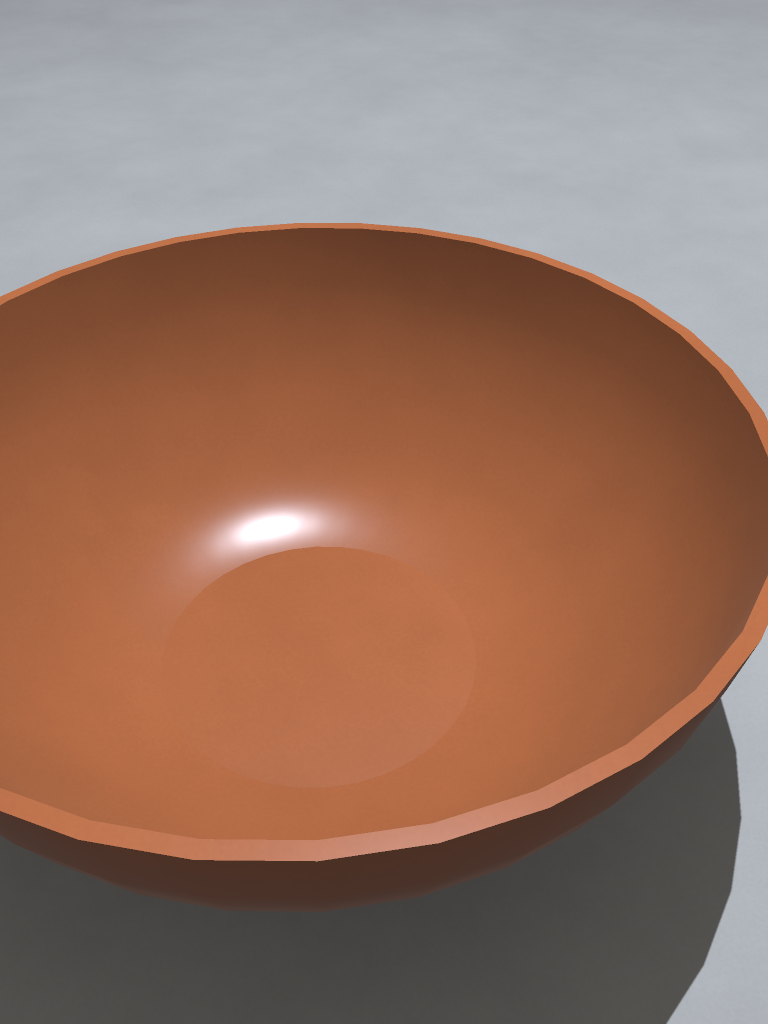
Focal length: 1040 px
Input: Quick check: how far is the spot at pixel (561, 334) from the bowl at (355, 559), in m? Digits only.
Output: 0.076
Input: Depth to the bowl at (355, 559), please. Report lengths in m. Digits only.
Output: 0.267
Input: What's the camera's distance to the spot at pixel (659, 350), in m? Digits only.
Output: 0.234
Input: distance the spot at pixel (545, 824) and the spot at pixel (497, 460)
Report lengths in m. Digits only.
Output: 0.137
